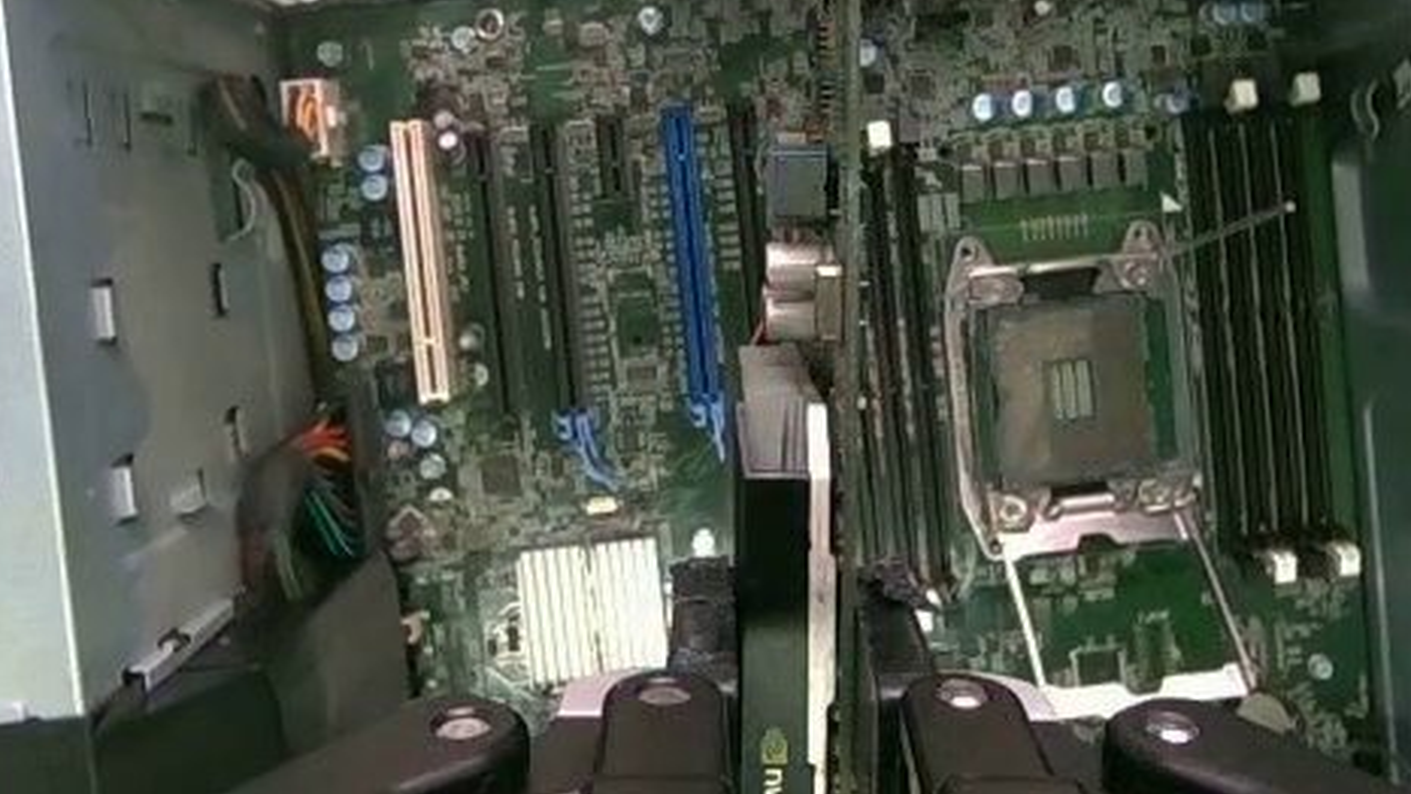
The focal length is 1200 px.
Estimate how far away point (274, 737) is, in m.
0.26
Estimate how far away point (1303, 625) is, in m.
0.39
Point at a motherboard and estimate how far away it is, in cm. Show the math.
Location: (579, 198)
Opposite edges: (373, 404), (1332, 292)
Size in pixels = √((1332 − 373)² + (404 − 292)²) = 966 px
True size ≈ 30.7 cm
Depth = focal length × true size / size in pixels = 1200 × 30.7 / 966 = 38.1 cm
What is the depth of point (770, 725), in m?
0.13
